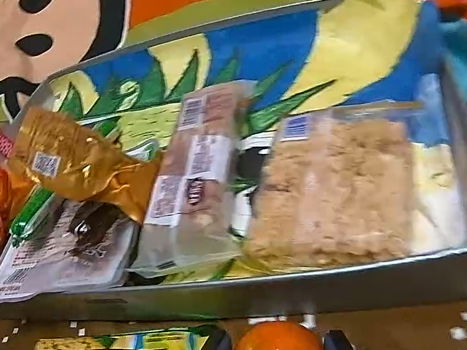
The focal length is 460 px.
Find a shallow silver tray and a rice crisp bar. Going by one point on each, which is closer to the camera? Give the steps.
Shallow silver tray: at (272, 293), depth: about 18.5 cm
Rice crisp bar: at (334, 201), depth: about 21.4 cm
Compare the depths: 18.5 < 21.4
Closer: shallow silver tray
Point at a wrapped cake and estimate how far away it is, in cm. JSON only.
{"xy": [192, 175], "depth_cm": 23.7}
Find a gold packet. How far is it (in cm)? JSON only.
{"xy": [74, 164], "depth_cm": 23.1}
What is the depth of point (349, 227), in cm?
20.1
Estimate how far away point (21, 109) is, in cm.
37.8
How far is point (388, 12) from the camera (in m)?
0.31
